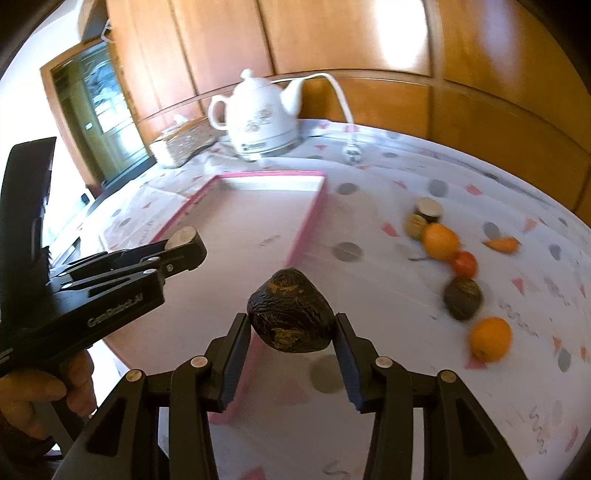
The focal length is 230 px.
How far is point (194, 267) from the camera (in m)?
0.167
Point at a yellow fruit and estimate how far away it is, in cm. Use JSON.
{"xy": [440, 242], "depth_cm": 18.9}
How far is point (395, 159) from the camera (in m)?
0.349
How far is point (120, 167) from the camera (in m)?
2.849
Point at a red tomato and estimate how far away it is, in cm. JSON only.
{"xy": [464, 265], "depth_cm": 17.5}
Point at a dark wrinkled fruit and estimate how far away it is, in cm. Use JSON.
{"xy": [292, 317], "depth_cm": 9.9}
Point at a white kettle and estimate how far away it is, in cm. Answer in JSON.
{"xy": [261, 112], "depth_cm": 36.4}
